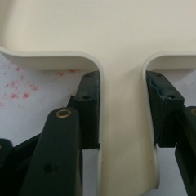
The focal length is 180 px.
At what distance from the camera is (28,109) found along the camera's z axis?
143mm

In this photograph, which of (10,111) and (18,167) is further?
(10,111)

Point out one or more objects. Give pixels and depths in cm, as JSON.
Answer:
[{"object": "dustpan handle", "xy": [125, 135], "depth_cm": 9.7}]

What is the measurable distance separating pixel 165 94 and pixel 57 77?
0.323ft

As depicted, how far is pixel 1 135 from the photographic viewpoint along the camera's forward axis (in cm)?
13.9

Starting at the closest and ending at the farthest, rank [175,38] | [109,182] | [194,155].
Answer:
1. [194,155]
2. [109,182]
3. [175,38]

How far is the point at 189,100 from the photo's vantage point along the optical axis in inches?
5.24

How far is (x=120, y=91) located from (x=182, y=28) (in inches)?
2.56

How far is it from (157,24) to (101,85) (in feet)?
0.217

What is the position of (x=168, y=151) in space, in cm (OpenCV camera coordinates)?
(4.9, 3.7, 11.8)

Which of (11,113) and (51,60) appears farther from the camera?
(11,113)

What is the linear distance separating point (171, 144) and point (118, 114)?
35mm

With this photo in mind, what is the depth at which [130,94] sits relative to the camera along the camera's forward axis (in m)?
0.105

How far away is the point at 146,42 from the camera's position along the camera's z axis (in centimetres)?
11.6

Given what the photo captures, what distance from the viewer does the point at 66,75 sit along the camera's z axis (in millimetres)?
149

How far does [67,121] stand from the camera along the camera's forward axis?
6.9 centimetres

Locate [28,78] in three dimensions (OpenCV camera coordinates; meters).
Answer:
(-0.057, -0.016, 0.151)

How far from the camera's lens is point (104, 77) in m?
0.109
